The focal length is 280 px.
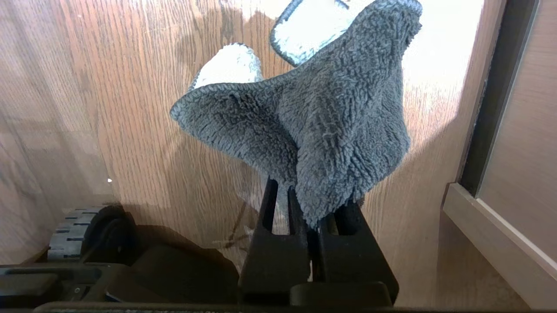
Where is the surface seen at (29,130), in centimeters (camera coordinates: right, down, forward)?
(-41.9, -4.2, 46.7)

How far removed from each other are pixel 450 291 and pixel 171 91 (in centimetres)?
71.5

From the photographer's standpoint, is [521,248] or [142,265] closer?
[521,248]

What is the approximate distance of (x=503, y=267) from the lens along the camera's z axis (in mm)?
373

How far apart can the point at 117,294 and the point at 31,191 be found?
13.28 inches

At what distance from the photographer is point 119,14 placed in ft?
1.304

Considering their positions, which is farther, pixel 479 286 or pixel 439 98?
pixel 479 286

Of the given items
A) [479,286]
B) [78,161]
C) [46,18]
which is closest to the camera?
[46,18]

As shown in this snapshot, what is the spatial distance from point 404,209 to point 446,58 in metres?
0.279

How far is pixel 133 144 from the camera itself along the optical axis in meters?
0.474

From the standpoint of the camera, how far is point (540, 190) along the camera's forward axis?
337 millimetres

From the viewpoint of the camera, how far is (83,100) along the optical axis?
446mm

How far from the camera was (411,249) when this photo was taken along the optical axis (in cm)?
57.7

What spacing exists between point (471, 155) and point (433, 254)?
0.795ft

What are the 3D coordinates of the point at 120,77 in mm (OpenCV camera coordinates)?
(-245, -121, 431)

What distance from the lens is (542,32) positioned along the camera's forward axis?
1.086ft

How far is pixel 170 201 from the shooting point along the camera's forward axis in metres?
0.518

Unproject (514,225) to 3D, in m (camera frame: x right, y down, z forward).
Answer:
(0.316, 0.094, 0.373)

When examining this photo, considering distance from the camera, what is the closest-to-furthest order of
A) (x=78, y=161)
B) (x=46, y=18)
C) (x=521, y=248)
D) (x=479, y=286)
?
(x=521, y=248) → (x=46, y=18) → (x=78, y=161) → (x=479, y=286)

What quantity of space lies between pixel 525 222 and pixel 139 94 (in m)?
0.573

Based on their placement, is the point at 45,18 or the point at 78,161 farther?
the point at 78,161

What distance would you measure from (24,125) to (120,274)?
316 mm

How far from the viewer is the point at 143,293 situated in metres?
0.356
